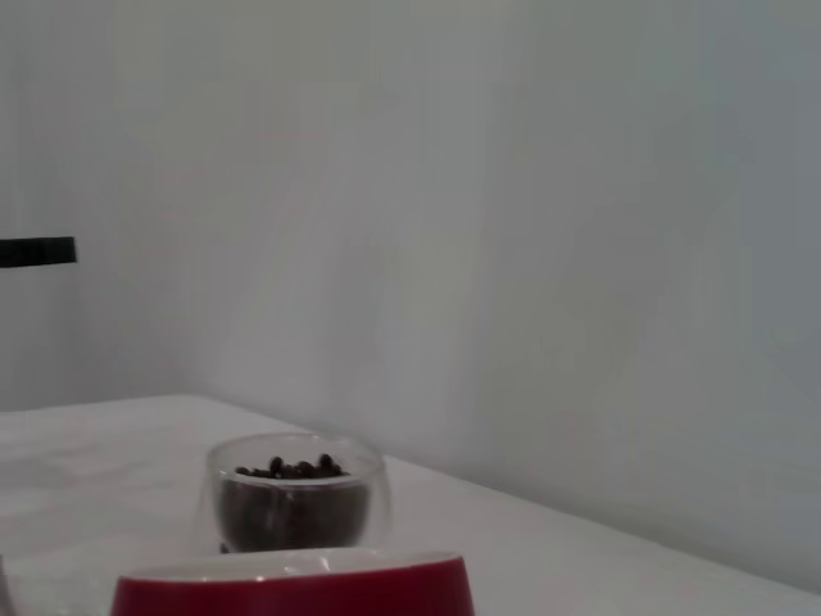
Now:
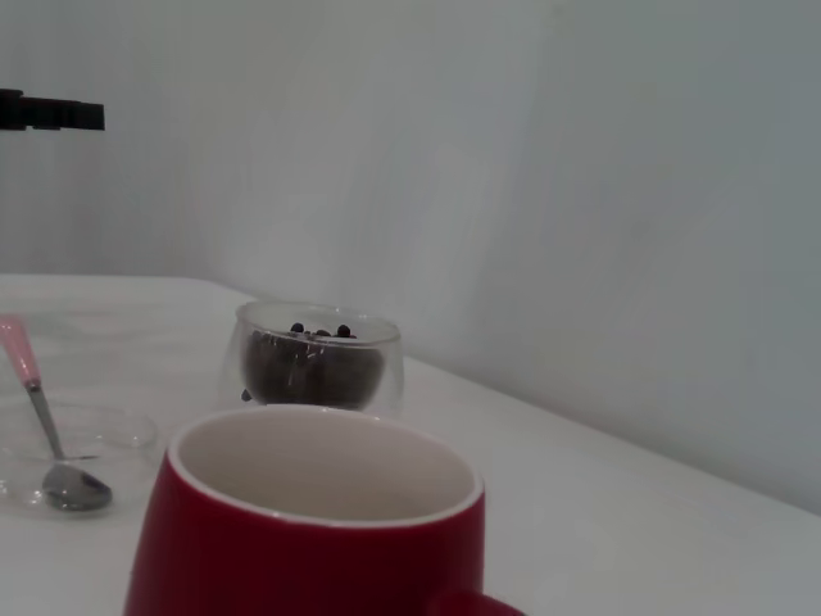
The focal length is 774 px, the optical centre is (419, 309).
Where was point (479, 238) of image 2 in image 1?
[463, 332]
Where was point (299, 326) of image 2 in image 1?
[278, 460]
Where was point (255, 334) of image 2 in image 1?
[226, 481]
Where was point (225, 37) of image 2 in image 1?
[190, 153]
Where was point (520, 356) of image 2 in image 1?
[520, 453]
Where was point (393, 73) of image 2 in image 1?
[358, 174]
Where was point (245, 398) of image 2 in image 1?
[222, 551]
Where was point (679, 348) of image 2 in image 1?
[686, 433]
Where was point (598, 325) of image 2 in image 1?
[598, 414]
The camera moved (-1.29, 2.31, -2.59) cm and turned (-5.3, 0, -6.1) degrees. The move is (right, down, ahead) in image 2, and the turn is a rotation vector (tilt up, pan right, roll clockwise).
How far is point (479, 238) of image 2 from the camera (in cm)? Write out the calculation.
Same point in image 1: (463, 332)
Lens distortion: small
Without the rotation = (463, 332) rotated by (5.3, 0, 6.1) degrees = (464, 265)
Disparity in y = 265 - 238 = 27 px
Pixels from centre = 265 - 309 = -44 px
Depth = (focal length * move down - pixels from centre * move ahead) / disparity = (774 * 2.31 - (-44) * (-2.59)) / 27 = (1787.94 - 113.96) / 27 = 1673.98 / 27 = 62.0 cm
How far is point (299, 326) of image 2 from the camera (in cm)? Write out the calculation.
Same point in image 1: (278, 460)
Lens distortion: small
Without the rotation = (278, 460) rotated by (5.3, 0, 6.1) degrees = (269, 371)
Disparity in y = 371 - 326 = 45 px
Pixels from centre = 371 - 309 = 62 px
Depth = (focal length * move down - pixels from centre * move ahead) / disparity = (774 * 2.31 - 62 * (-2.59)) / 45 = (1787.94 - (-160.58)) / 45 = 1948.52 / 45 = 43.3 cm
